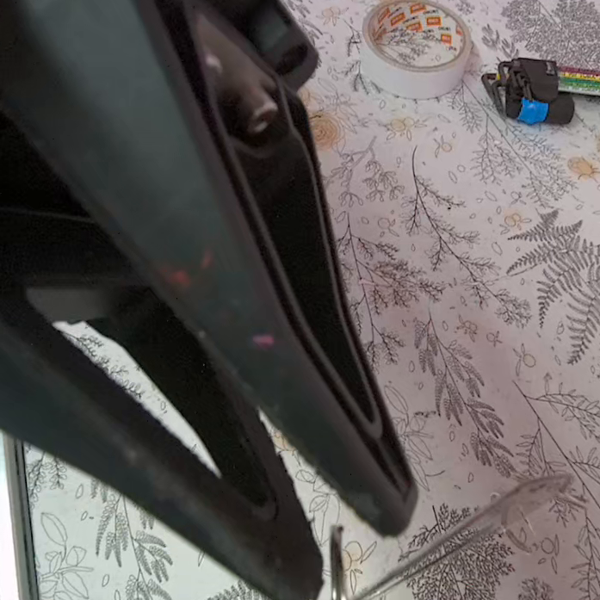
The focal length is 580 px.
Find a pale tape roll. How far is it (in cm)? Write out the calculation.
Pixel: (417, 37)
Opposite edges: (361, 49), (471, 49)
Apparent size = 471 - 361 = 110 px
Real size ~ 9.1 cm
Distance = focal length * real size / apparent size = 580 * 9.1 / 110 = 48.0 cm
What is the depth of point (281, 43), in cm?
11.3
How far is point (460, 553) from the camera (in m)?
0.315
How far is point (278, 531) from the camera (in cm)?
9.7
